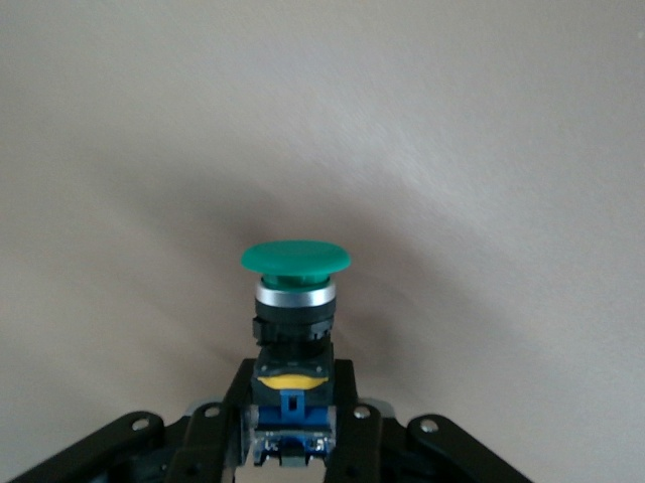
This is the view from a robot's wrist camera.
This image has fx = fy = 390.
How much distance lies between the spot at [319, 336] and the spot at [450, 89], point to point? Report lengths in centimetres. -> 11.6 cm
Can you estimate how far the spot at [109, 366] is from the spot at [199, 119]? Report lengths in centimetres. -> 12.9 cm
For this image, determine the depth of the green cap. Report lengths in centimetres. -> 13.4 cm
